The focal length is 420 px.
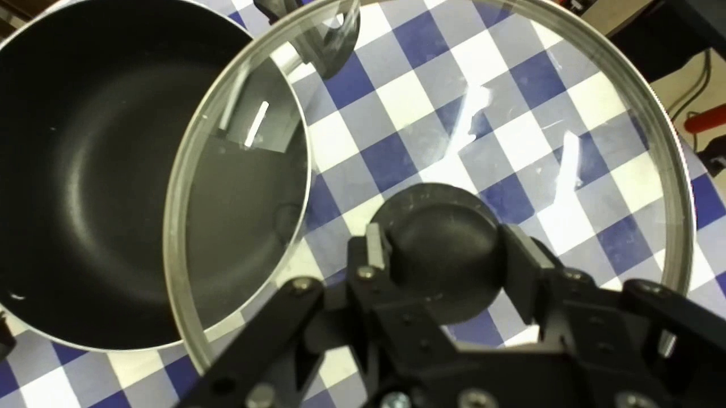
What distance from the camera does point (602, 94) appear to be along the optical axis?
39.7 cm

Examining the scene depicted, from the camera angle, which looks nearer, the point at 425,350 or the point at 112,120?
the point at 425,350

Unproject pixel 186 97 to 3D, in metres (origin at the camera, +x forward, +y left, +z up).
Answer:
(0.385, 0.164, 0.100)

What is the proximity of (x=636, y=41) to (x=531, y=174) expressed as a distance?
0.278 metres

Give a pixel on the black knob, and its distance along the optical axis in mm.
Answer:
[445, 233], 156 mm

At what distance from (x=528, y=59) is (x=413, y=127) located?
12.9 cm

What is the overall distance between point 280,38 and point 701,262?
1.383 feet

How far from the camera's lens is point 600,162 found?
39.3cm

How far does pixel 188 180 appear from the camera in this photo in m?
0.200

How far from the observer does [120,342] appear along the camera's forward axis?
0.304 m

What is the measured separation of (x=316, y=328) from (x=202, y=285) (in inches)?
4.51

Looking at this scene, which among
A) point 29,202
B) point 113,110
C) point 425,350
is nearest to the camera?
point 425,350

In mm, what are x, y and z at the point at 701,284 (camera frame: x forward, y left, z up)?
(385, -313, -73)

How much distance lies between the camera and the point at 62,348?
37.5 cm

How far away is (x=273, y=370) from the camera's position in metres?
0.088

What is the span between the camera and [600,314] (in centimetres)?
9.9

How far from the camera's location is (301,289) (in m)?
0.114

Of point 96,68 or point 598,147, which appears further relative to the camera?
point 598,147
